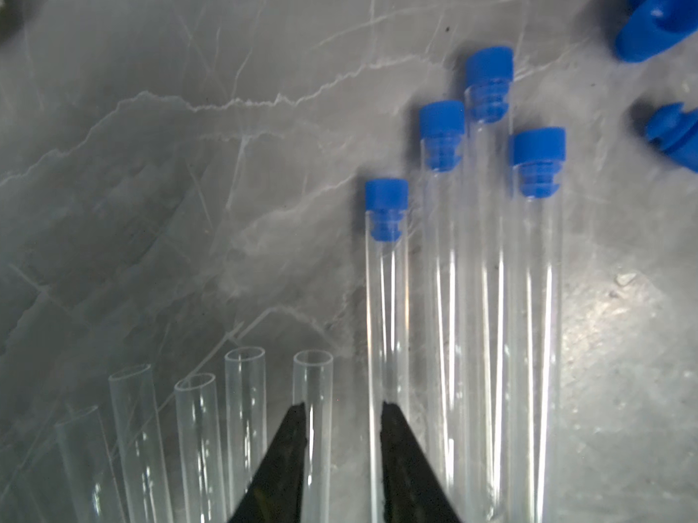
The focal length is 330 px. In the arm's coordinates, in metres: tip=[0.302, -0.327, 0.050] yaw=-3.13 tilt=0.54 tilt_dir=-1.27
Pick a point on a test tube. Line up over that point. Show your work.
Test tube: pixel (131, 383)
Spot straight below the gripper: (368, 374)
Offset right in the picture ≈ -0.104 m
Offset up in the picture ≈ -0.010 m
Picture right, in the arm's axes = (cos(yaw), sin(yaw)) = (cos(-3.13), sin(-3.13)) = (-1.000, -0.012)
Picture up, in the arm's axes = (-sin(yaw), cos(yaw)) = (0.012, -1.000)
Move = offset right × picture right + offset up × picture up = -0.104 × (-1.000, -0.012) + (-0.010) × (0.012, -1.000) = (0.104, 0.011) m
Goal = tip + move = (0.302, -0.327) + (0.104, 0.011) = (0.406, -0.316) m
Length of the move = √(0.104² + 0.011²) = 0.105 m
Lined up already (within 0.02 m)? 0.105 ≥ 0.02, so no
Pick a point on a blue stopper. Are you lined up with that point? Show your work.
Blue stopper: pixel (694, 136)
Spot straight below the gripper: (368, 374)
Offset right in the picture ≈ 0.103 m
Offset up in the picture ≈ 0.077 m
Picture right, in the arm's axes = (cos(yaw), sin(yaw)) = (cos(-3.13), sin(-3.13)) = (-1.000, -0.012)
Picture up, in the arm's axes = (-sin(yaw), cos(yaw)) = (0.012, -1.000)
Move = offset right × picture right + offset up × picture up = 0.103 × (-1.000, -0.012) + 0.077 × (0.012, -1.000) = (-0.102, -0.078) m
Goal = tip + move = (0.302, -0.327) + (-0.102, -0.078) = (0.200, -0.405) m
Length of the move = √((-0.102)² + (-0.078)²) = 0.128 m
Lined up (within 0.02 m)? 0.128 ≥ 0.02, so no
